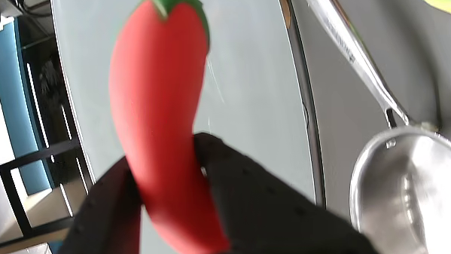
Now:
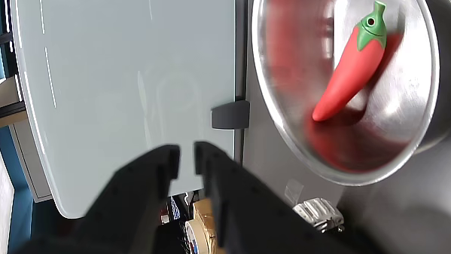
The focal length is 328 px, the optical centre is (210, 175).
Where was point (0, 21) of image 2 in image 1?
[37, 132]
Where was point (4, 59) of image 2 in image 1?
[48, 171]
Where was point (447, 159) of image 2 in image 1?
out of view
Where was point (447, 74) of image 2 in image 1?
out of view
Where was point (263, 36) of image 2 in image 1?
[358, 213]
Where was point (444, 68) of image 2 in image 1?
out of view
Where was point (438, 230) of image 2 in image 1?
out of view
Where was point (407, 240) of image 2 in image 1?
out of view
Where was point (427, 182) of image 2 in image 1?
out of view
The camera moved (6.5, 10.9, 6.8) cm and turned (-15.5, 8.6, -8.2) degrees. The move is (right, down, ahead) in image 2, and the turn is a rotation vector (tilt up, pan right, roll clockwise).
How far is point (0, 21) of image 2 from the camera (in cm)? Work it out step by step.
Match in image 1: (37, 132)
Lens distortion: too large to triangulate
Depth: about 241.4 cm
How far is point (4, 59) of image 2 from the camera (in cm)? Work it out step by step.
Match in image 1: (48, 171)
Lens distortion: too large to triangulate
Depth: about 295.2 cm
